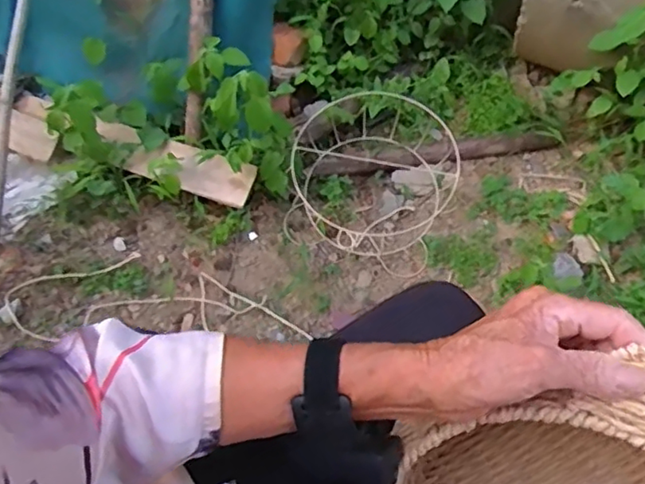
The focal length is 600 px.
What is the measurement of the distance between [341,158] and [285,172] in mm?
147

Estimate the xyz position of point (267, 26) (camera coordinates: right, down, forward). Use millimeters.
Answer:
(-106, -413, 1143)

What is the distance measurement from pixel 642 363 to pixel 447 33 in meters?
1.15

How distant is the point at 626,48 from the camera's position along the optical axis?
3.351ft

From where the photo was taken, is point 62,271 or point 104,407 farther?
point 62,271

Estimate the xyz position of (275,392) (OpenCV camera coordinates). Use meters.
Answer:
(-0.028, 0.088, 0.348)

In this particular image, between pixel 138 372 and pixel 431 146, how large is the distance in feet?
3.12

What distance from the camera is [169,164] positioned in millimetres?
1062

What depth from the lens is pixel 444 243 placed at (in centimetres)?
107.4

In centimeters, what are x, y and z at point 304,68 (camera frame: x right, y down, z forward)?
(-3.6, -34.9, 119.7)

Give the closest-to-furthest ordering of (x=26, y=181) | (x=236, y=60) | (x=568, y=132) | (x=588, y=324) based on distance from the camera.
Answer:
1. (x=588, y=324)
2. (x=236, y=60)
3. (x=26, y=181)
4. (x=568, y=132)

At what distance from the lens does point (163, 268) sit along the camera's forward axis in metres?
1.06

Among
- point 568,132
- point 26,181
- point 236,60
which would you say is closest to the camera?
point 236,60

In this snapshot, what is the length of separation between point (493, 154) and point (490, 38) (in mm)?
294

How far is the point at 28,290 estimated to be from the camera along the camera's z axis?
3.508 feet

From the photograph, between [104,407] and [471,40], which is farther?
[471,40]

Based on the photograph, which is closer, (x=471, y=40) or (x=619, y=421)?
(x=619, y=421)

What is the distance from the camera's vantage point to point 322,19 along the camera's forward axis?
1.20 m

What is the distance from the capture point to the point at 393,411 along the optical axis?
1.146 ft

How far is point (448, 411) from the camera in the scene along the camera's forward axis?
0.33 metres

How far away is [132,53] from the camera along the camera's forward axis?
1200mm

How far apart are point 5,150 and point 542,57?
106.8cm

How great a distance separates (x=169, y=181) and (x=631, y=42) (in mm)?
826
